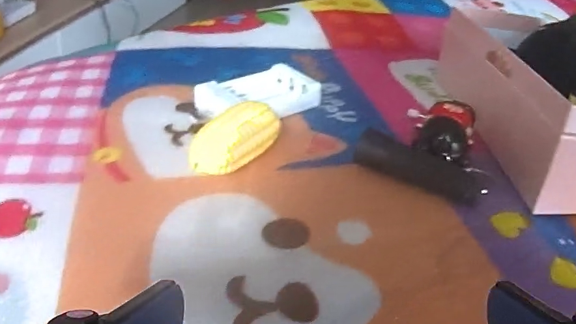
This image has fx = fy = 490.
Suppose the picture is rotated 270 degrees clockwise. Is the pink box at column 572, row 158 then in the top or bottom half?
Top
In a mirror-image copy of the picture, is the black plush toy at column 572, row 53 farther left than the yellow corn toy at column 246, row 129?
Yes
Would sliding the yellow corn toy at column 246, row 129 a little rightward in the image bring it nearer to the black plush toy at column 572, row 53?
Yes
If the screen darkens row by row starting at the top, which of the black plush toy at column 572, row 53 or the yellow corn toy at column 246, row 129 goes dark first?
The black plush toy
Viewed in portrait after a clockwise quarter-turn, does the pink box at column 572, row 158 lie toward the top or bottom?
Bottom
